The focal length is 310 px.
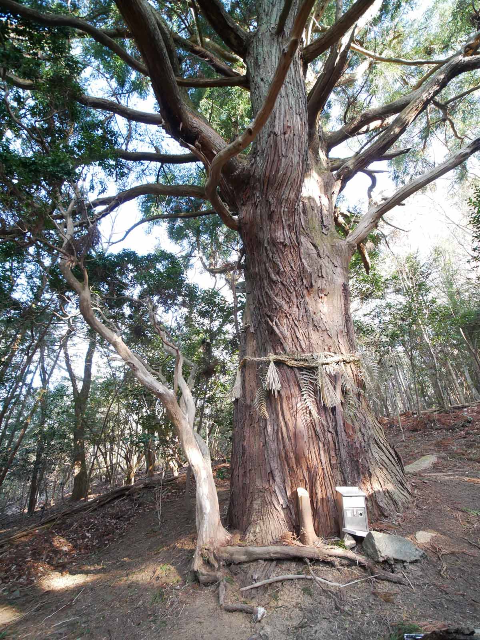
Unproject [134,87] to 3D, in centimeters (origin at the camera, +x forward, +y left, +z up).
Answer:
(498, 168, 371)

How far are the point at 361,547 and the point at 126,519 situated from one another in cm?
372

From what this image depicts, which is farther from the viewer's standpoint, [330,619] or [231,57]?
[231,57]

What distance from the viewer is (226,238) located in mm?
6430

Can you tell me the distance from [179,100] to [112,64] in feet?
10.1

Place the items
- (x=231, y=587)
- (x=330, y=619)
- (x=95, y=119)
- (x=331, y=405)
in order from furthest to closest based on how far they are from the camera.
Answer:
(x=95, y=119) > (x=331, y=405) > (x=231, y=587) > (x=330, y=619)

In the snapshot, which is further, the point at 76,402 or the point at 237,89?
the point at 76,402

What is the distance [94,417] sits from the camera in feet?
25.5

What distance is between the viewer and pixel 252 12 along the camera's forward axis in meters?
4.53

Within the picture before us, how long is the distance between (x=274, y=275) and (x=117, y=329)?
1791mm

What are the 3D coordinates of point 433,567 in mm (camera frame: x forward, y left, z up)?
(1727, -1067, -1363)

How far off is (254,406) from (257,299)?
96 cm

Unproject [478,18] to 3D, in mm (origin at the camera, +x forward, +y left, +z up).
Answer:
(3707, -2822, 3575)

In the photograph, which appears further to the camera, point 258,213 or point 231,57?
point 231,57

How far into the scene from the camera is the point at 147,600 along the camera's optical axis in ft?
6.57

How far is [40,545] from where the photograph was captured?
3.70 meters

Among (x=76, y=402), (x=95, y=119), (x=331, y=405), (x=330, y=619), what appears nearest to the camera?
(x=330, y=619)

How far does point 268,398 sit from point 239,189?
1995mm

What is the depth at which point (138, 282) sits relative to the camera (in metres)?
5.15

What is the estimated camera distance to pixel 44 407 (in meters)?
6.12

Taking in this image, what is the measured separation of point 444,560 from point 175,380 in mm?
2302

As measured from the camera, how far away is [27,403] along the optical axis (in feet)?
28.3

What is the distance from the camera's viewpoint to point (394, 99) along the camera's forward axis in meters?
5.04
